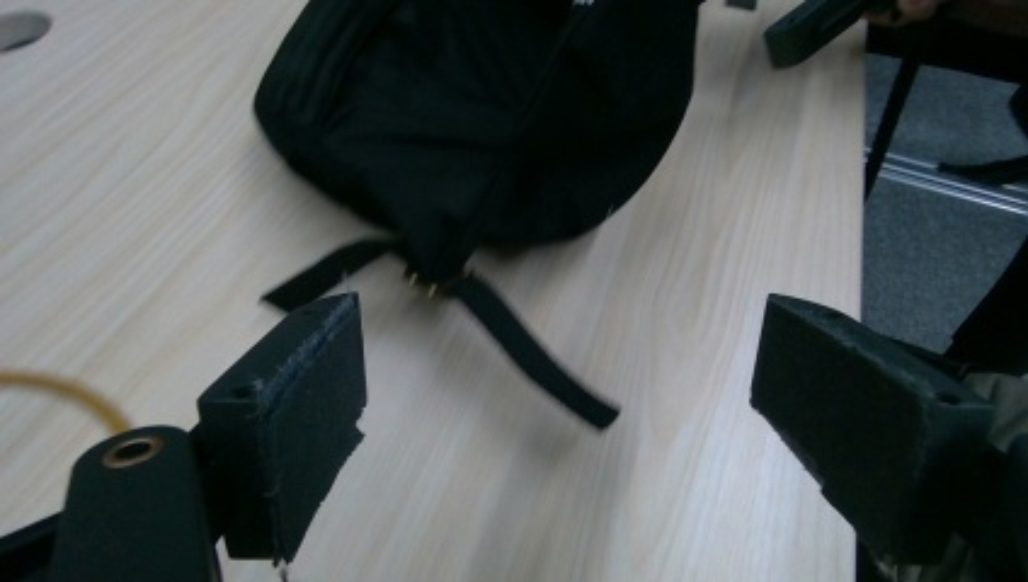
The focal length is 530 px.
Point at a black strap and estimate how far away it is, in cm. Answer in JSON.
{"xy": [318, 277], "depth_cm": 23.0}
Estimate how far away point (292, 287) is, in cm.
22.7
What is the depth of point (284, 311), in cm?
22.3
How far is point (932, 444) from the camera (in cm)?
6.4
